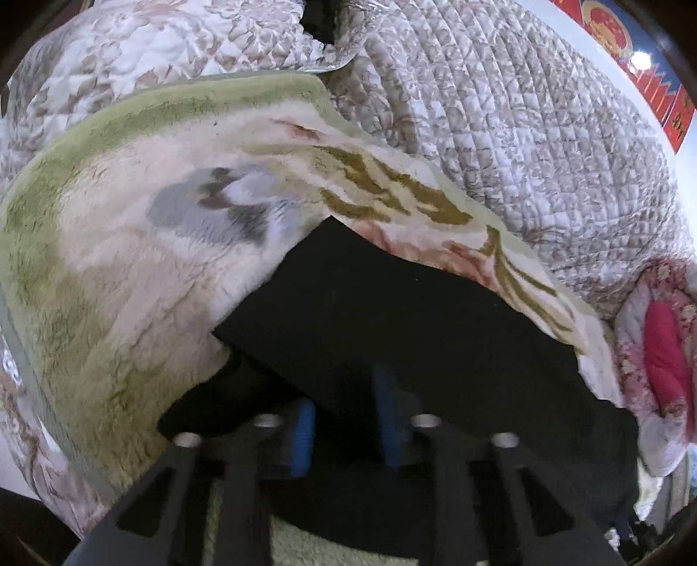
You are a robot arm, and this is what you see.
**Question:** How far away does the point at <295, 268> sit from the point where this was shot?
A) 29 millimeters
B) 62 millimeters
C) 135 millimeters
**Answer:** C

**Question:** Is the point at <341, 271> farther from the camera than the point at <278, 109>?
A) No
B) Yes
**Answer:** A

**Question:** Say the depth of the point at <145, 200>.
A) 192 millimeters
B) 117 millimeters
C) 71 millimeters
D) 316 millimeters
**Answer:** B

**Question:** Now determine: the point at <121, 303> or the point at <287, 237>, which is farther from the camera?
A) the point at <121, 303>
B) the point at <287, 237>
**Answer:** B

